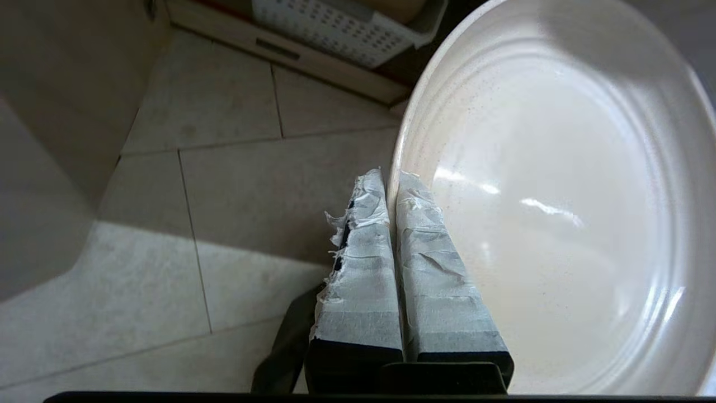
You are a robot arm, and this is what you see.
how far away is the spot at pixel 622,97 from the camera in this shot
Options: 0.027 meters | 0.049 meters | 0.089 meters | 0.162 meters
0.162 meters

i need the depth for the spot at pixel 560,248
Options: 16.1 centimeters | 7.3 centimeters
16.1 centimeters

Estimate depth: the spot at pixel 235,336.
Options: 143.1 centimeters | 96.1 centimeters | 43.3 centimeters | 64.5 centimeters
64.5 centimeters

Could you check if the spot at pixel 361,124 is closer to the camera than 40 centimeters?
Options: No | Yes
No

